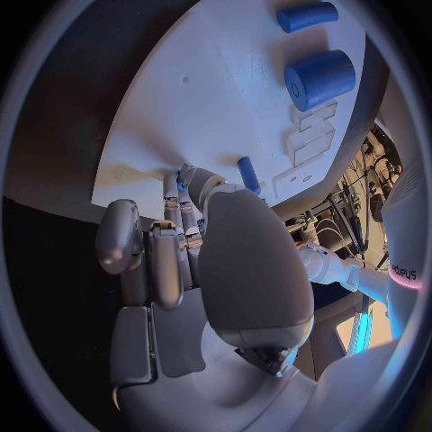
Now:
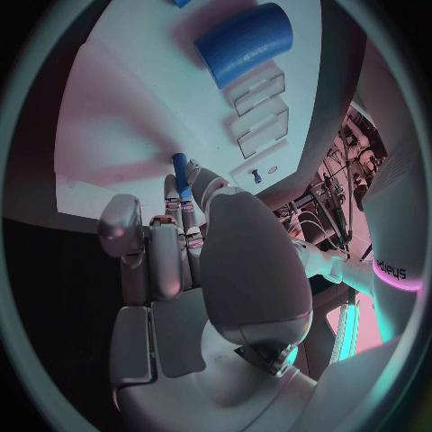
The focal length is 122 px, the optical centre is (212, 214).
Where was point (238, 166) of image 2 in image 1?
[280, 173]
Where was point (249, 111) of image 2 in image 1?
[308, 128]
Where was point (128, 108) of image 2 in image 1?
[212, 102]
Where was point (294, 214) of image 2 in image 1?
[311, 221]
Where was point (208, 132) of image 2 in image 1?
[269, 141]
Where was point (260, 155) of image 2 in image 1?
[303, 165]
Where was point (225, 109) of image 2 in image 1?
[287, 123]
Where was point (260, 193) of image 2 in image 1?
[289, 199]
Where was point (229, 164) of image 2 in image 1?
[275, 170]
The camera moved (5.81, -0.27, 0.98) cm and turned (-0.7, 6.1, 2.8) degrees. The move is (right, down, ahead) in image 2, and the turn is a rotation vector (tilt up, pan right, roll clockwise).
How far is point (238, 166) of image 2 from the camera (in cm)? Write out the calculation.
In image 1: (280, 173)
Lens distortion: too large to triangulate
Depth ≈ 20.3 cm
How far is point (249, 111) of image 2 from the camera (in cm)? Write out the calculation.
In image 1: (308, 128)
Lens distortion: too large to triangulate
Depth ≈ 10.2 cm
